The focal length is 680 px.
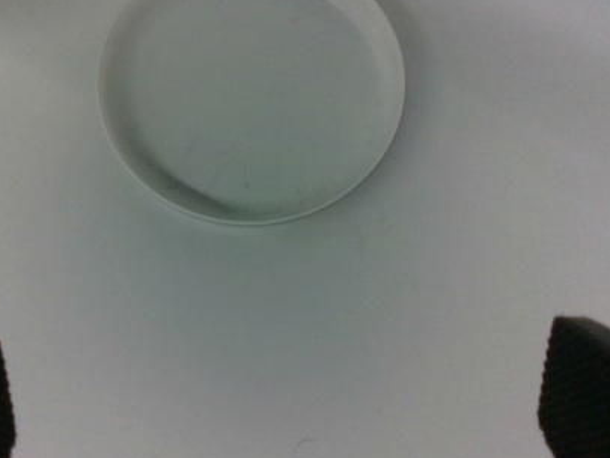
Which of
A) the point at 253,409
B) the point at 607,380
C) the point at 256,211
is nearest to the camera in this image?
the point at 607,380

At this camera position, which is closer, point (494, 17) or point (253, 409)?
point (253, 409)

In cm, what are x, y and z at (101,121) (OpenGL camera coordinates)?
(-12.3, 6.6, -40.4)

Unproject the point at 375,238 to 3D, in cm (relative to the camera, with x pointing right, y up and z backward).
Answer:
(4.1, -0.6, -40.4)

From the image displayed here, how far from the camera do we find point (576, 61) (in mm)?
450

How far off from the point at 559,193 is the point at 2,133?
0.340 metres

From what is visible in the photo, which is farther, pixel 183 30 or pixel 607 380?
pixel 183 30

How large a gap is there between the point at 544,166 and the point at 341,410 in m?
0.191

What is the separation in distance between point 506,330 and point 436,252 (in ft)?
0.188

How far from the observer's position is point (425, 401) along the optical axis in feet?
1.239

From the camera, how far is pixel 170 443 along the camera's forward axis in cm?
36.2

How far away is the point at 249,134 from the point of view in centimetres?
41.5

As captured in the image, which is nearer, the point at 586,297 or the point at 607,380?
the point at 607,380

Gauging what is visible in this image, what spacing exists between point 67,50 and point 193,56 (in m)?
0.084

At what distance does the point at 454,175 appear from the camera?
419 mm

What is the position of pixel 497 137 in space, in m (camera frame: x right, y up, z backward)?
(0.117, 0.056, -0.429)

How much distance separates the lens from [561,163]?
426 mm

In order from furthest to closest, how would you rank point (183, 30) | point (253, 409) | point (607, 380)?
point (183, 30)
point (253, 409)
point (607, 380)

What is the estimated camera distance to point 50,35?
432 mm

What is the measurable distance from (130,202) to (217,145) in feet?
0.208

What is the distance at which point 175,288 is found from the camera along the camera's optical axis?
387 mm

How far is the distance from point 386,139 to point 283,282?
0.105 m

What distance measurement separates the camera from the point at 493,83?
44.1 centimetres
